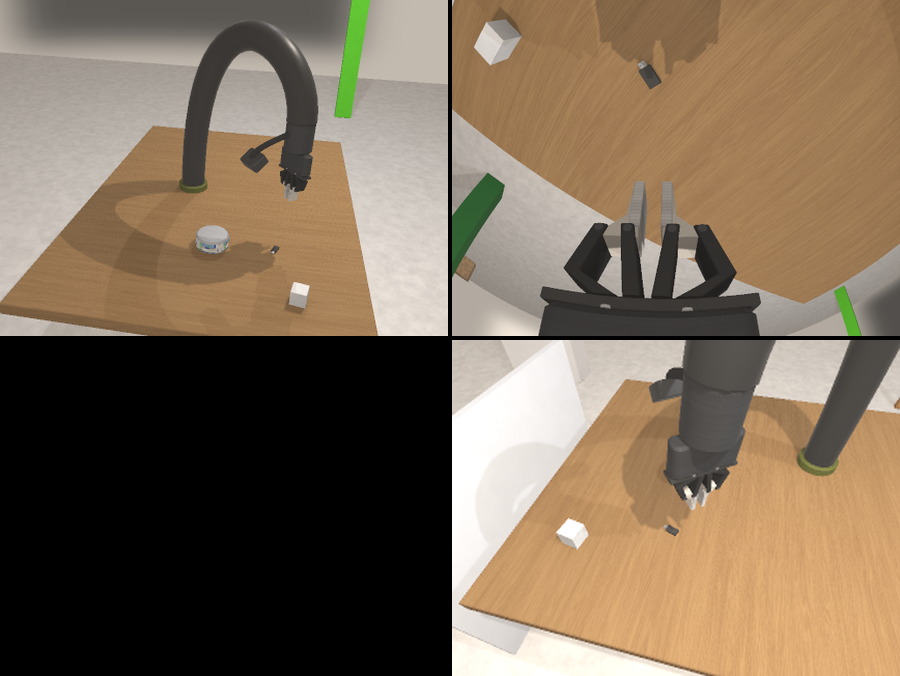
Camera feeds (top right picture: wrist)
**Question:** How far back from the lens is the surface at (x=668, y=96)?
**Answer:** Around 24.2 centimetres.

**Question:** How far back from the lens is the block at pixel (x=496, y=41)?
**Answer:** Around 16.5 centimetres.

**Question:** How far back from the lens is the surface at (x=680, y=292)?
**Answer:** Around 183.5 centimetres.

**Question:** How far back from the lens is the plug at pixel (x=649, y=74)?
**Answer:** Around 22.2 centimetres.

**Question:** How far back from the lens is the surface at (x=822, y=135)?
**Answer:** Around 26.2 centimetres.

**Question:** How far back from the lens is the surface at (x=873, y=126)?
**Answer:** Around 24.7 centimetres.

